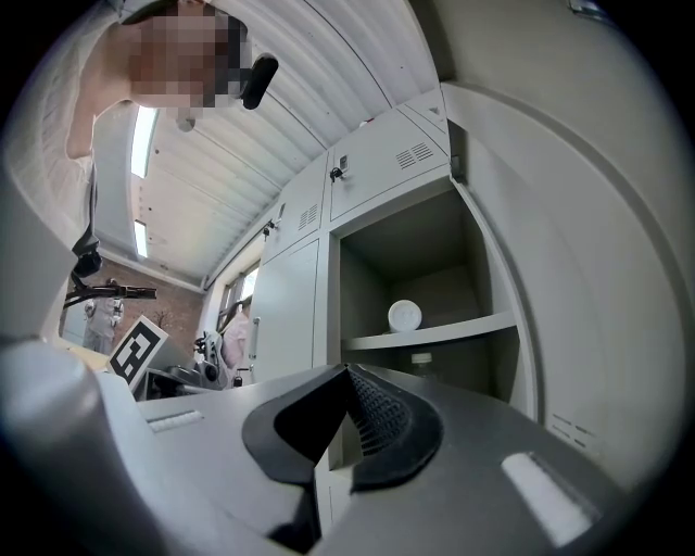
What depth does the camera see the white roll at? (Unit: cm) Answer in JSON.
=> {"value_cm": 25.0}
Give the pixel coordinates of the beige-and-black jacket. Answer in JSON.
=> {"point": null}
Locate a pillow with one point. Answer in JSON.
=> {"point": null}
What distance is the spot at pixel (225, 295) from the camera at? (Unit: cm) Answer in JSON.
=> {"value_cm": 312.0}
